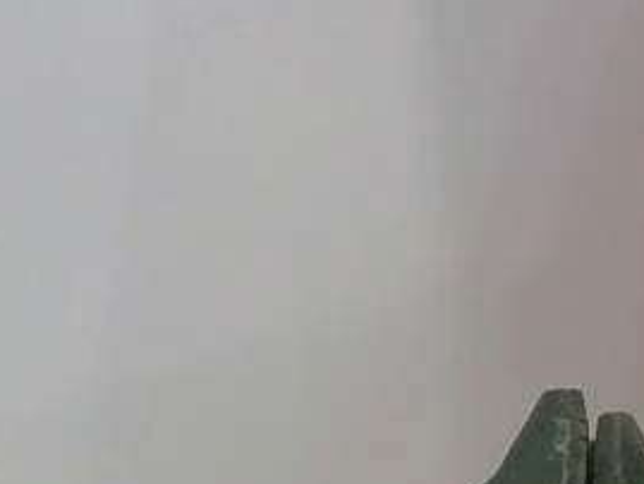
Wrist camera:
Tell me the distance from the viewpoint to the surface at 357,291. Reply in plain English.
The surface at 357,291 appears at a camera distance of 0.591 metres.
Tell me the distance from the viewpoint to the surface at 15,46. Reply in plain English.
From where the picture was taken, the surface at 15,46 is about 0.550 metres away.
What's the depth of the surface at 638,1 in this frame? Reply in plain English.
In camera coordinates, the surface at 638,1 has a depth of 0.627 metres.
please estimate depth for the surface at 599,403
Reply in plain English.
The estimated depth of the surface at 599,403 from the camera is 0.629 metres.
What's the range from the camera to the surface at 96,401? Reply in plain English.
The distance from the camera to the surface at 96,401 is 0.562 metres.
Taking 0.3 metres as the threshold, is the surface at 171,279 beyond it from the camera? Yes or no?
yes
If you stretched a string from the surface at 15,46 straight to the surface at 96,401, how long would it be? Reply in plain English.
Measured point to point, the surface at 15,46 and the surface at 96,401 are 0.176 metres apart.
